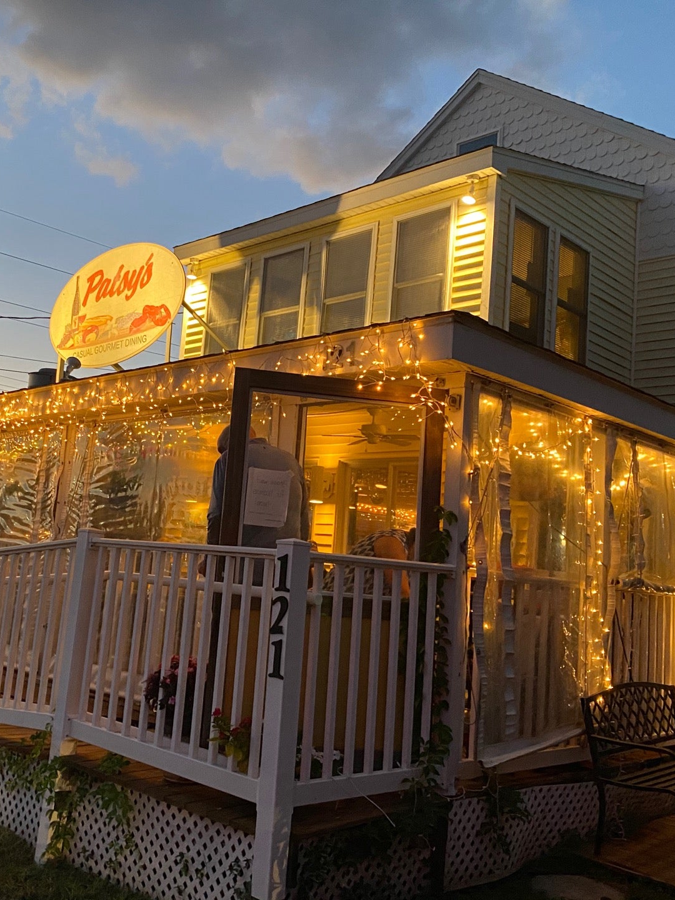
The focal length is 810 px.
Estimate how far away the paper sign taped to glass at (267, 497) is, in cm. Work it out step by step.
Edges: (270, 469), (264, 526)
True size ≈ 32.5 cm
Size in the image = √((270 − 264)² + (526 − 469)²) = 57 px
Distance from the camera = focal length × true size ÷ size in the image = 810 × 32.5 ÷ 57 = 461.8 cm
